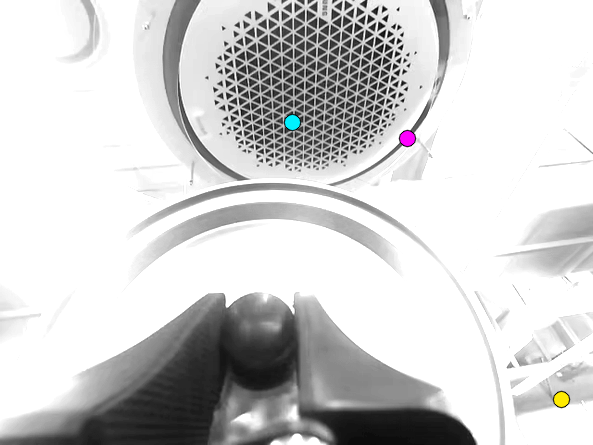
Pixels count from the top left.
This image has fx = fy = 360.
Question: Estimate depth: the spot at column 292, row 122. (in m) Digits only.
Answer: 1.08

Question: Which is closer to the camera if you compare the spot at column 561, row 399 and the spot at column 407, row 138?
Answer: spot at column 407, row 138

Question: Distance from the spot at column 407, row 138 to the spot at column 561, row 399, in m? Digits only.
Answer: 3.63

